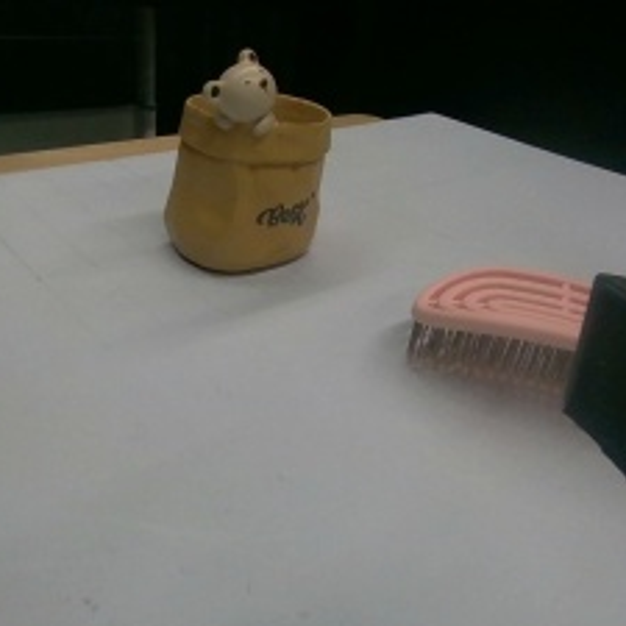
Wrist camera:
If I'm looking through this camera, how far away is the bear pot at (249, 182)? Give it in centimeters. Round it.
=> 29 centimeters
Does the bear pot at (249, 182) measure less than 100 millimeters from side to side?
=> Yes
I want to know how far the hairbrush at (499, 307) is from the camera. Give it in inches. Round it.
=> 10 inches
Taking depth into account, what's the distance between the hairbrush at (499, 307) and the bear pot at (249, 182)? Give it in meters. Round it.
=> 0.13 meters
